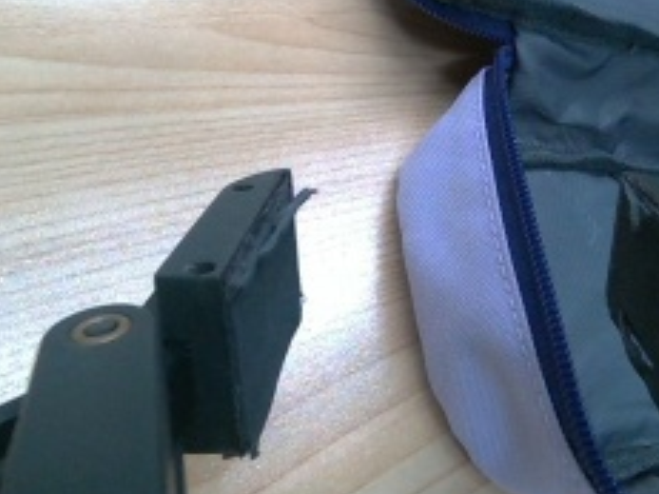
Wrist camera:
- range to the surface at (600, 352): 0.157 meters.
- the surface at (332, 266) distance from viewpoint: 0.159 meters.
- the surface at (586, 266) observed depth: 0.171 meters.
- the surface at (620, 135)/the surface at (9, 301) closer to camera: The surface at (9, 301).
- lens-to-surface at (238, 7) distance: 0.187 meters.
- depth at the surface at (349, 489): 0.136 meters.
